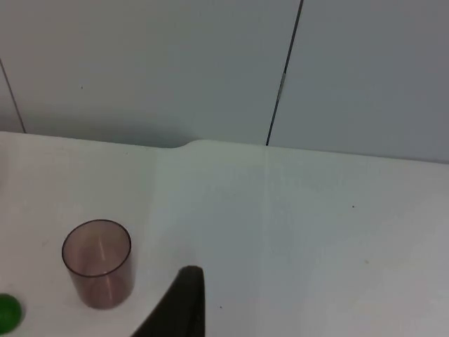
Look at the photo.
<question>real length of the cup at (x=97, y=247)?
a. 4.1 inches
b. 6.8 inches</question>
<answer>a</answer>
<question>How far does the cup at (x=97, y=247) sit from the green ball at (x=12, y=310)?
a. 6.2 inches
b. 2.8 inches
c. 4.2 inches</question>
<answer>c</answer>
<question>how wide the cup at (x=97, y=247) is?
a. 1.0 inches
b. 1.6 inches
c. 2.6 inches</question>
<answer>c</answer>
